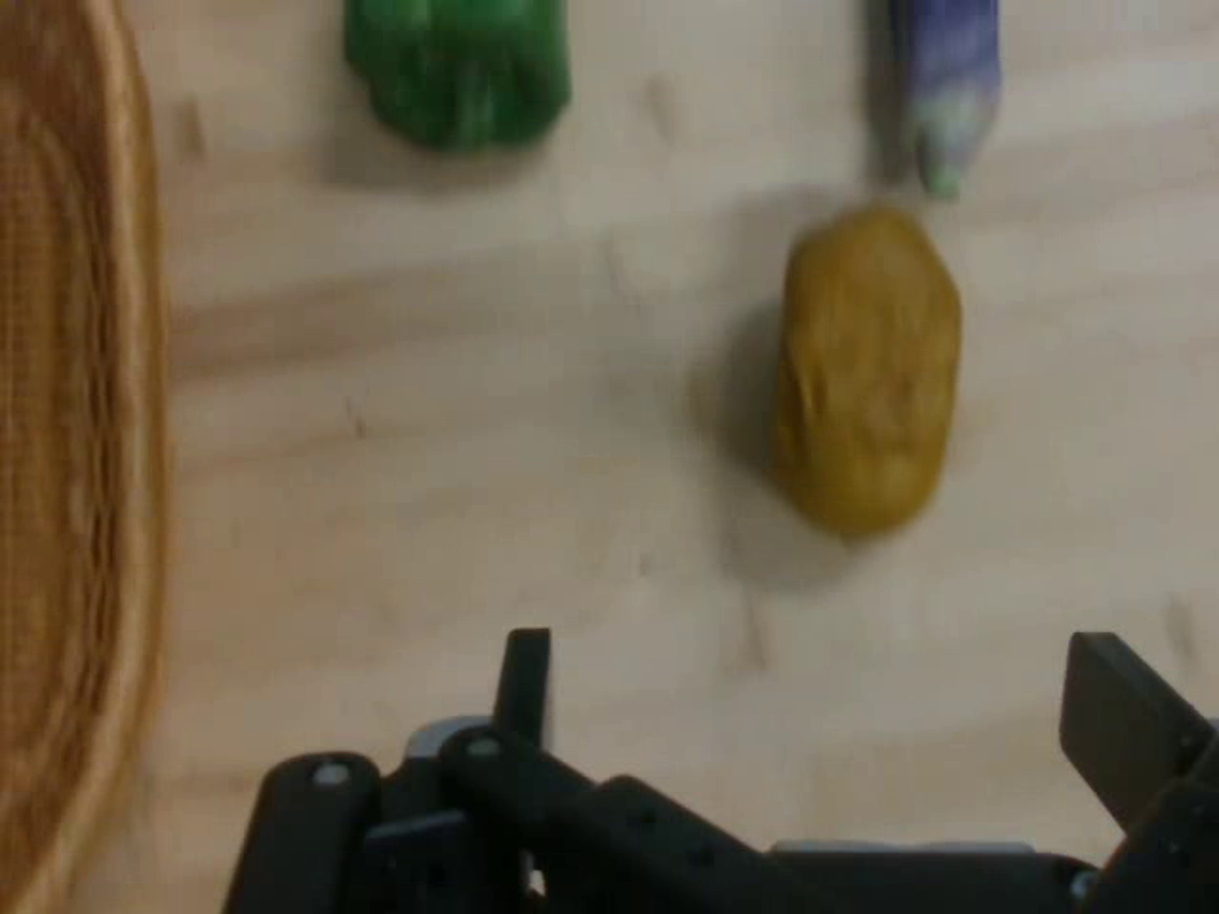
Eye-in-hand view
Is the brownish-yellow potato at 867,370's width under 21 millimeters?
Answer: no
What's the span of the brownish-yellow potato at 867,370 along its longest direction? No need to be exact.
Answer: It measures roughly 94 millimeters.
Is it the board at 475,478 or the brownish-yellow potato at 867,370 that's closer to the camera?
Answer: The brownish-yellow potato is closer.
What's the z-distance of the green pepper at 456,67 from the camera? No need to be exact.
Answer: I'd say 340 millimeters.
